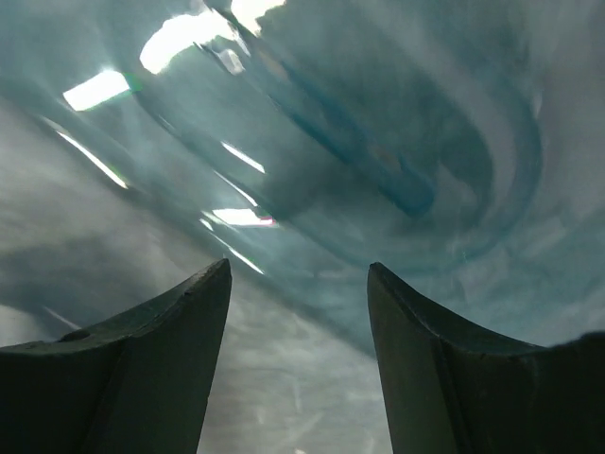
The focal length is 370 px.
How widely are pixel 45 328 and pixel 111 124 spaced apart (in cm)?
16.0

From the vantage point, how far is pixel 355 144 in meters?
0.146

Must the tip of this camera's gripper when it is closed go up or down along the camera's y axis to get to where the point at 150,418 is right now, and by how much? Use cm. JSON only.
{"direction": "down", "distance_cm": 2.3}

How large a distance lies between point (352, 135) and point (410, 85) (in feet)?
0.091

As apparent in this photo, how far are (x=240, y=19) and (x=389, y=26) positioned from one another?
52 mm

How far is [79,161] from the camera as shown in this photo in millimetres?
169

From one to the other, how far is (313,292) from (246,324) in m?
0.047

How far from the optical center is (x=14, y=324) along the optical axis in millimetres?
239

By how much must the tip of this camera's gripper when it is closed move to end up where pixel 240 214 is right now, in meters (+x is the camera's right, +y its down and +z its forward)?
(-0.026, -0.023, 0.021)

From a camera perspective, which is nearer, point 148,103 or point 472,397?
point 472,397

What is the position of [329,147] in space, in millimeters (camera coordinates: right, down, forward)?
(8, -31, 148)

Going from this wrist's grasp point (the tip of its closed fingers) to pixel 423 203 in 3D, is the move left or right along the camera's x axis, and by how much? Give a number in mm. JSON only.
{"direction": "right", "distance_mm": 52}

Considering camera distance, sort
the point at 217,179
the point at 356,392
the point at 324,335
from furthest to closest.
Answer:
the point at 356,392 → the point at 324,335 → the point at 217,179

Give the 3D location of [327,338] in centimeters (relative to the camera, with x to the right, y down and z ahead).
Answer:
(1.0, 6.2, 20.3)

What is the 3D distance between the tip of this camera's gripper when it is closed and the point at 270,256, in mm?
34

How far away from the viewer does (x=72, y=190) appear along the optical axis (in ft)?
0.583

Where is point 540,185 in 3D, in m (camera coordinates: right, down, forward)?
(0.090, -0.015, 0.143)

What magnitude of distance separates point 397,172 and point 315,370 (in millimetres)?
131

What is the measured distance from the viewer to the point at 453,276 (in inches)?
6.71

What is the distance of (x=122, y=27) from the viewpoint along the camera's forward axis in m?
0.137

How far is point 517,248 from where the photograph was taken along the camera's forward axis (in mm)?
158

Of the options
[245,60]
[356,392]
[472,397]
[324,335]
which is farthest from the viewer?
[356,392]

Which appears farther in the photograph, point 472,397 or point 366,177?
point 366,177

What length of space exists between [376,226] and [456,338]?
9.0cm

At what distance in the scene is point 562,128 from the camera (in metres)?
0.132

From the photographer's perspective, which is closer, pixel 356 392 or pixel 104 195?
pixel 104 195

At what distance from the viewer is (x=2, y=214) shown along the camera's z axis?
19.2 centimetres
